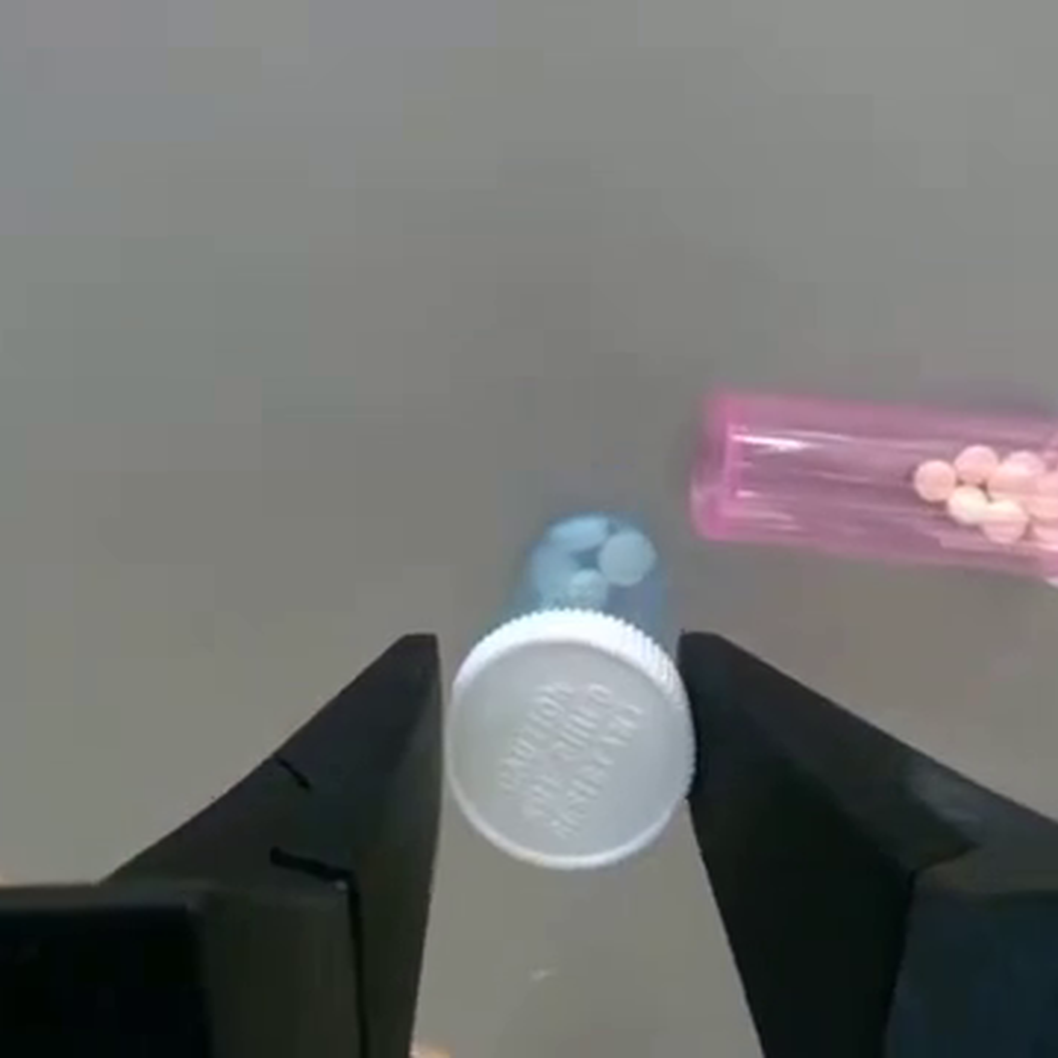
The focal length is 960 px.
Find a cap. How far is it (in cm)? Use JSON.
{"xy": [565, 718], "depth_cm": 9.2}
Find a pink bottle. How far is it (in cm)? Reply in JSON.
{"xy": [930, 486], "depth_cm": 14.2}
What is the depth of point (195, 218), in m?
0.139
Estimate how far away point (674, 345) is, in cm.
14.3
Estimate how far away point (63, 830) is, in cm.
16.5
